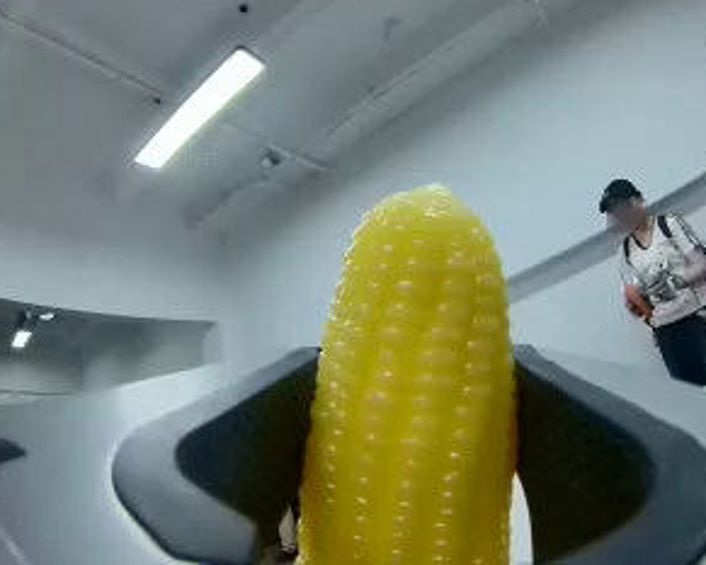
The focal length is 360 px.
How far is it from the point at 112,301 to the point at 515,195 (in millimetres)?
3484

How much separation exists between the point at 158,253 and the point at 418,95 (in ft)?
9.806

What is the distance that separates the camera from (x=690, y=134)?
1.562m

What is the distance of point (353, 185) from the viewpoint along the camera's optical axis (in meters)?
3.194

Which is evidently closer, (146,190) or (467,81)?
(467,81)

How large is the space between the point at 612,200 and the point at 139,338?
6.022 m

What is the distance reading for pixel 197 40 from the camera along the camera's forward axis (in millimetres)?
2161

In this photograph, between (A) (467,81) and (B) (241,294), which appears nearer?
(A) (467,81)

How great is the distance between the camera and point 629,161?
1.822 metres

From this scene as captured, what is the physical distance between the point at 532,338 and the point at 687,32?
2.419m

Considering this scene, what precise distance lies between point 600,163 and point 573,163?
0.178 metres

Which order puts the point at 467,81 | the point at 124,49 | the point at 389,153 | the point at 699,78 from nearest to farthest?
the point at 699,78 < the point at 124,49 < the point at 467,81 < the point at 389,153

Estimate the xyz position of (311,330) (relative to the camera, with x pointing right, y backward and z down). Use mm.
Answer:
(-368, -3419, 437)

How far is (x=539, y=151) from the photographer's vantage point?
2182 mm

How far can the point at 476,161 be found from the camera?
247.8 centimetres

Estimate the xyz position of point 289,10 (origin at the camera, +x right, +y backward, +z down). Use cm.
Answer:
(-46.0, -187.7, -164.6)

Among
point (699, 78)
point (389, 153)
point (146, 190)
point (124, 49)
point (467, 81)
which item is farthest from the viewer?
point (146, 190)

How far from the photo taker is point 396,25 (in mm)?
2210

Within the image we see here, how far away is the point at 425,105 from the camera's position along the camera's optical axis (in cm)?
275.1

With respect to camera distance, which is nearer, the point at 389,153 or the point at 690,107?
the point at 690,107

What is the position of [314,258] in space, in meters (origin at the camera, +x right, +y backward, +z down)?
(-0.358, -3.432, -0.215)

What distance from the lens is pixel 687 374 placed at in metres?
1.236

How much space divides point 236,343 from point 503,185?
3133 mm
